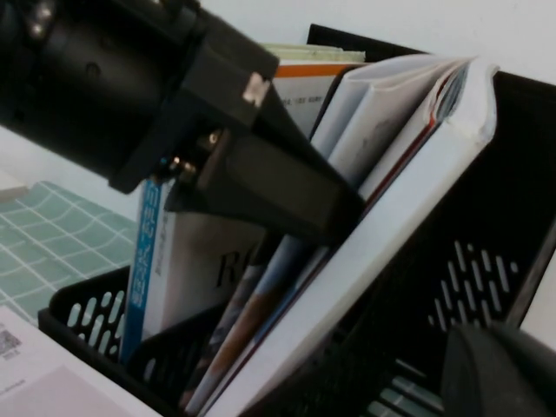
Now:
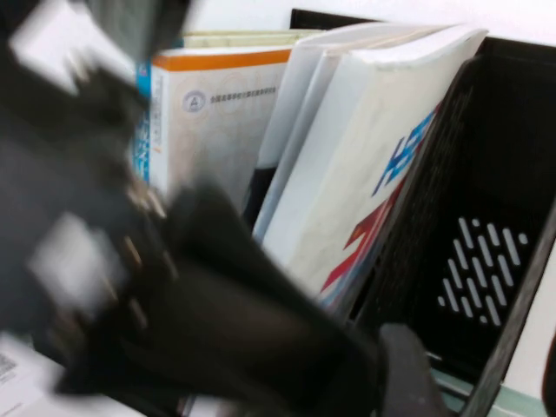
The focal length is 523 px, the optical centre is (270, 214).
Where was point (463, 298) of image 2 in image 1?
[452, 319]
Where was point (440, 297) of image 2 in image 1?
[429, 316]
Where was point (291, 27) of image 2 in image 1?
[309, 41]
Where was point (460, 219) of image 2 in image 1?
[456, 242]
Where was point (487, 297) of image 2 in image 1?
[475, 320]
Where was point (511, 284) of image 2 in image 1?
[499, 309]
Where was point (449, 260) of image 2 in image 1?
[442, 281]
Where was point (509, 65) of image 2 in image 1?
[515, 99]
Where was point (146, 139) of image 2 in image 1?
hidden
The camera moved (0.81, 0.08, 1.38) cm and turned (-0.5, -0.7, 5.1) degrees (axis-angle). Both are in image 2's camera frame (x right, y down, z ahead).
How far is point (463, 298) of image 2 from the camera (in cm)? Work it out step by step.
In image 1: (452, 319)
Lens distortion: small
Without the rotation = (452, 319) rotated by (0.5, 0.7, -5.1) degrees = (467, 298)
Parallax in x = 467 - 463 = 4 px, too small to triangulate
Depth ≈ 43.3 cm
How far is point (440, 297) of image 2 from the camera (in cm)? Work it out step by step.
In image 1: (429, 316)
Lens distortion: small
Without the rotation = (429, 316) rotated by (0.5, 0.7, -5.1) degrees = (444, 297)
Parallax in x = 444 - 440 = 4 px, too small to triangulate
Depth ≈ 44.2 cm
